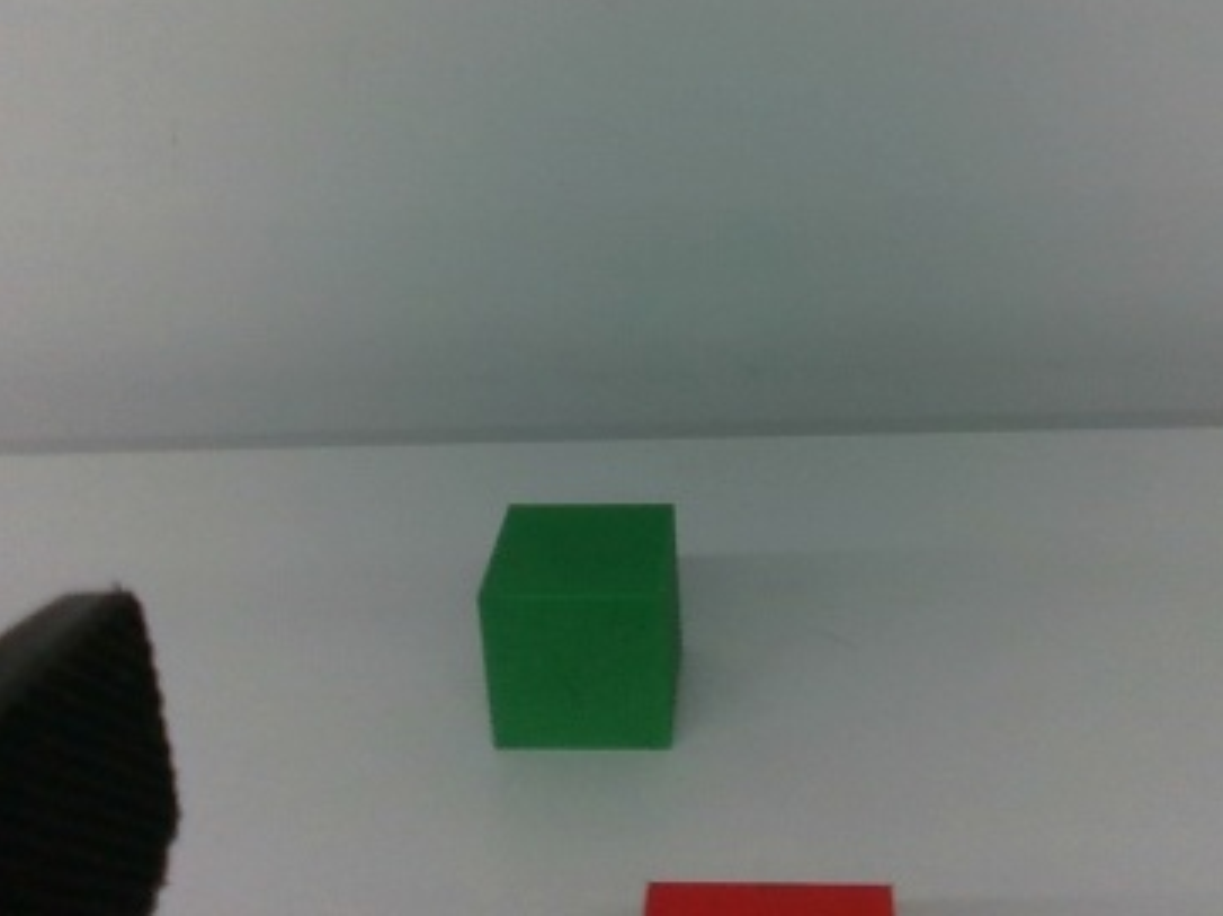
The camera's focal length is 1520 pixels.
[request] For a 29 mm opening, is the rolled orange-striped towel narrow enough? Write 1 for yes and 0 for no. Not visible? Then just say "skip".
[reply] skip
[request] Find a green cube and give the pixel. Not visible? Then just say "skip".
[reply] 589,627
